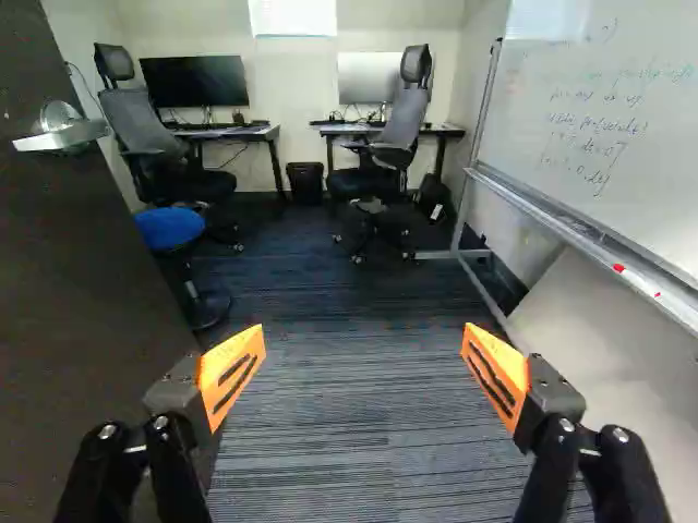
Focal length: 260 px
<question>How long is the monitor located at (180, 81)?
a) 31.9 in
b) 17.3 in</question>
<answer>a</answer>
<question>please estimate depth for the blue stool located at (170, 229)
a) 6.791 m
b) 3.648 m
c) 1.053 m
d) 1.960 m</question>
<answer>c</answer>
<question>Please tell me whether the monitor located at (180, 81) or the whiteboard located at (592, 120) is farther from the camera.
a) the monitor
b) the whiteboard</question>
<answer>a</answer>
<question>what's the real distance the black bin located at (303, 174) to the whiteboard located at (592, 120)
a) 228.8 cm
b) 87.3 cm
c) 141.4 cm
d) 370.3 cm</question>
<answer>a</answer>
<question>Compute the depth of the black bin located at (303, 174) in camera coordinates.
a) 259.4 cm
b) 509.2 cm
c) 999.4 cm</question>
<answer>a</answer>
